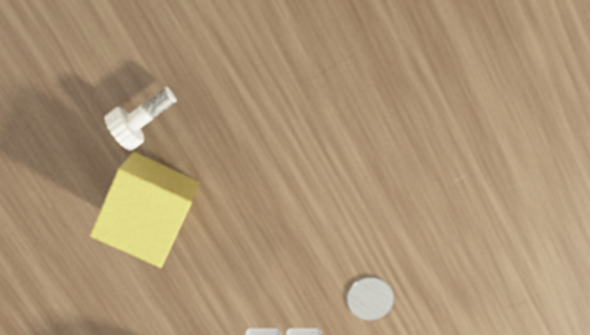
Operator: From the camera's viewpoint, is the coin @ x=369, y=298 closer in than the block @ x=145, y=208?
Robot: No.
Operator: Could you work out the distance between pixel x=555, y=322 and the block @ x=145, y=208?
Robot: 215 mm.
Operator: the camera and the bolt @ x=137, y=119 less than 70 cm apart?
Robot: Yes.
